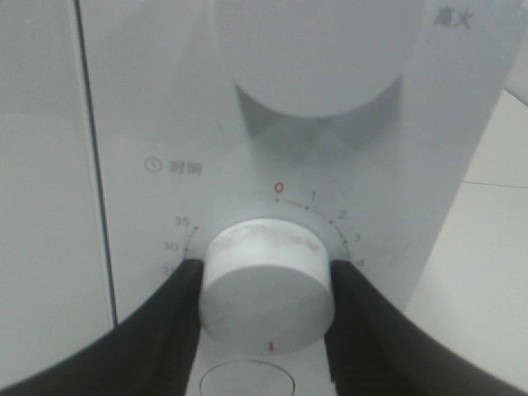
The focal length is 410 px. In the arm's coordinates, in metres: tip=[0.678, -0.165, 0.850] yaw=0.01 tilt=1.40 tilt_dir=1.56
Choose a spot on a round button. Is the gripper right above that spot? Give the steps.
Round button: at (247, 384)
Spot straight below the gripper: (265, 290)
Error right in the picture: about 0.002 m
Error up in the picture: about 0.006 m (as if seen from straight overhead; perspective puts the point's pixel below the landing spot)
Picture right, in the arm's axes = (cos(yaw), sin(yaw)) = (cos(0.01), sin(0.01)) = (1.000, 0.010)
Picture up, in the arm's axes = (-sin(yaw), cos(yaw)) = (-0.010, 1.000)
Move = error right * picture right + error up * picture up = 0.002 * (1.000, 0.010) + 0.006 * (-0.010, 1.000) = (0.002, 0.006) m
Goal = tip + move = (0.678, -0.165) + (0.002, 0.006) = (0.680, -0.159) m
Distance to move = sqrt(0.002^2 + 0.006^2) = 0.006 m
Lined up (within 0.02 m)? 0.006 < 0.02, so yes
